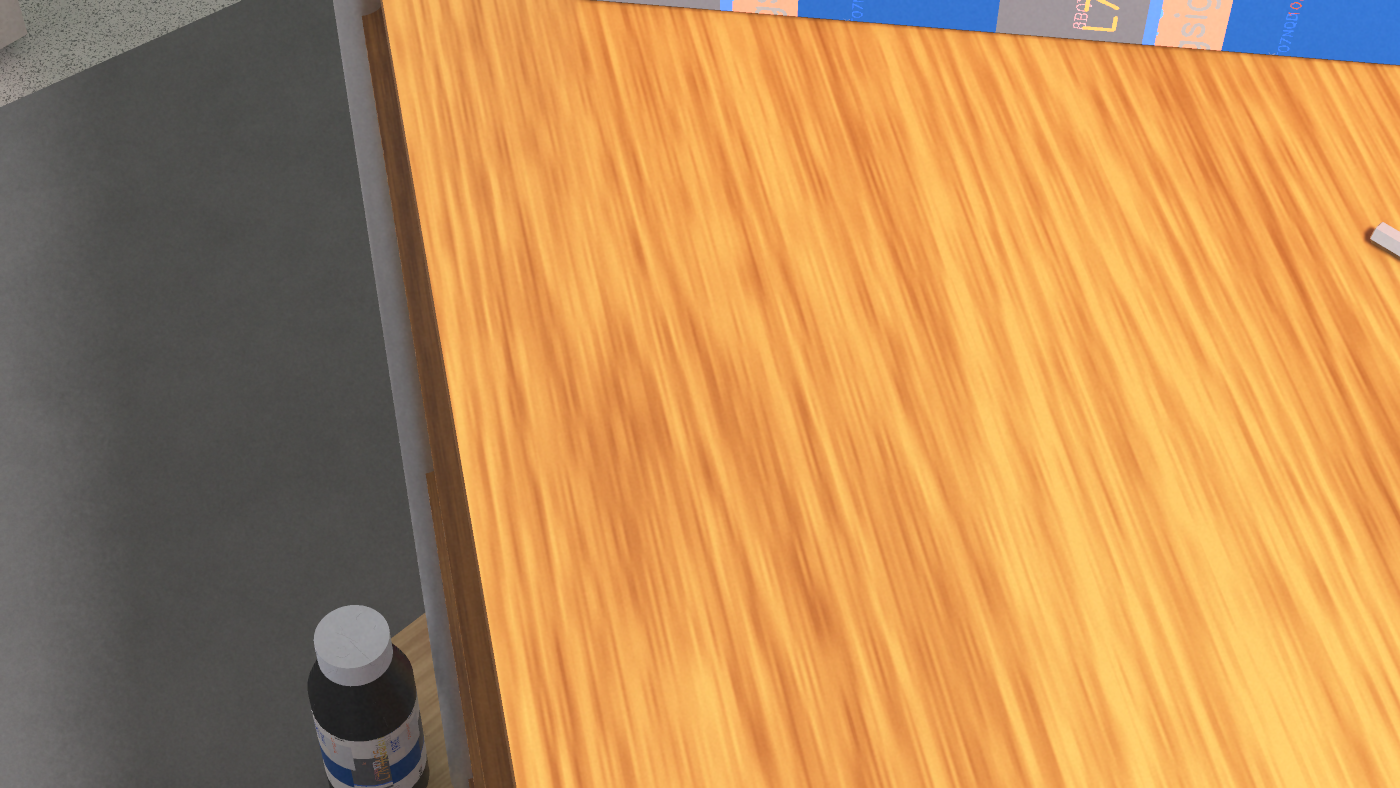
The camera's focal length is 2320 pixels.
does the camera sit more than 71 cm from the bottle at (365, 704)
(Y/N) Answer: Y
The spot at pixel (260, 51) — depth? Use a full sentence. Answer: In camera coordinates, the spot at pixel (260, 51) has a depth of 130.0 cm.
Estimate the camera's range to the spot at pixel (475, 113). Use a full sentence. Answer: From where the picture was taken, the spot at pixel (475, 113) is about 32.8 cm away.
